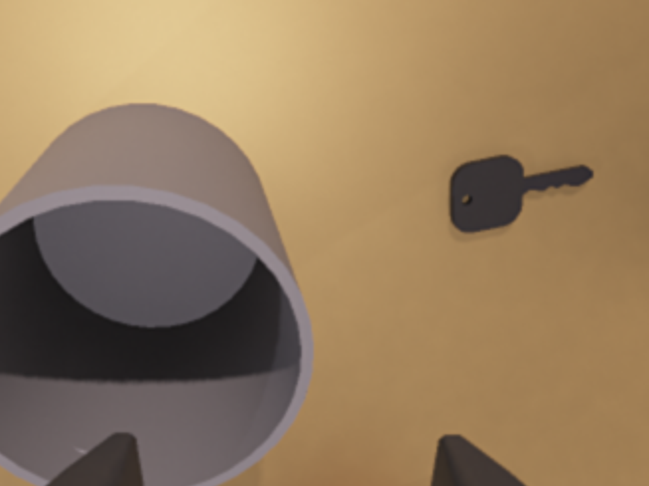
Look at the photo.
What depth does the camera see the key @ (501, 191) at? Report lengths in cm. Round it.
Around 24 cm.
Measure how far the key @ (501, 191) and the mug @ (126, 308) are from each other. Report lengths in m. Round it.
That's roughly 0.15 m.
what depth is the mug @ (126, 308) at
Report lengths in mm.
It's about 228 mm away.
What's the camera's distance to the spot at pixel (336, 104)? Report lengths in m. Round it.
Maybe 0.22 m.
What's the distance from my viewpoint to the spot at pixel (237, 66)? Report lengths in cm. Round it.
It's about 21 cm away.
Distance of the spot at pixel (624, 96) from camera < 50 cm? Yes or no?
yes
